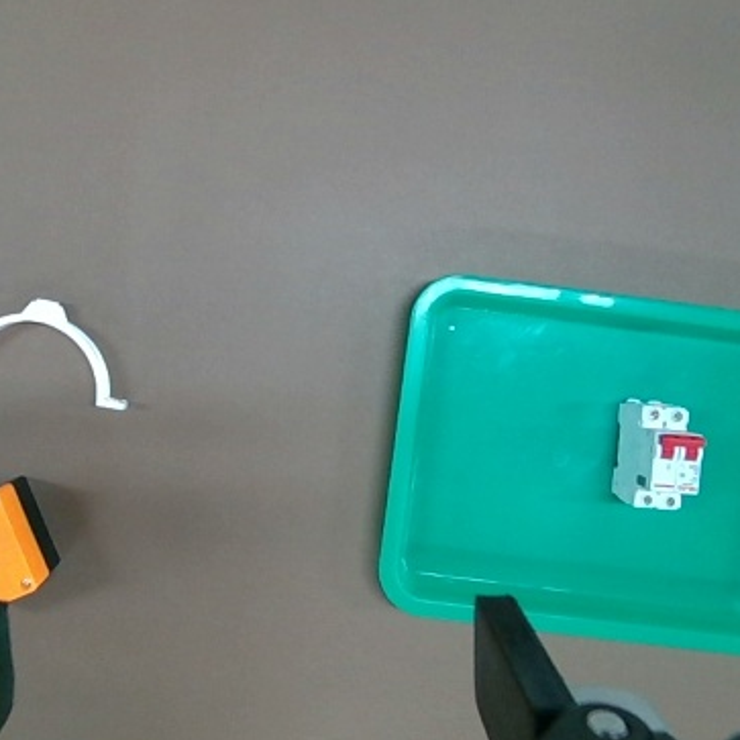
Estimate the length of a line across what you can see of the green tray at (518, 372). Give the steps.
Real size ≈ 26.0 cm
Edges: (586, 634), (629, 299)
Size in the image = √((629 - 586)² + (634 - 299)²) = 338 px
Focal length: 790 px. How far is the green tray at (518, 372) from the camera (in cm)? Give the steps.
Distance = focal length · real size / size in the image = 790 · 26.0 / 338 = 60.8 cm
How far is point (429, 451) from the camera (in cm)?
62.8
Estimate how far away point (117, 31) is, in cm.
62.2
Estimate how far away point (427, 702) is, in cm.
63.0
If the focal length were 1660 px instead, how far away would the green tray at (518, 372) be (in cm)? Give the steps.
Distance = focal length · real size / size in the image = 1660 · 26.0 / 338 = 127.7 cm
